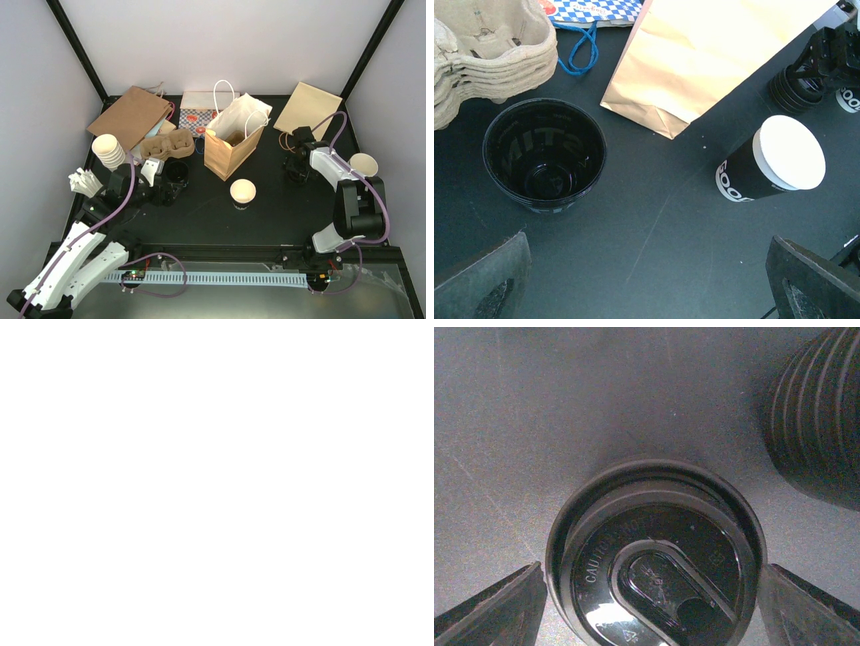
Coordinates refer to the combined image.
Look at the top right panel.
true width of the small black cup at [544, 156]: 8.8 centimetres
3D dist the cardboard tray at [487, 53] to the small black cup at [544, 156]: 12.7 centimetres
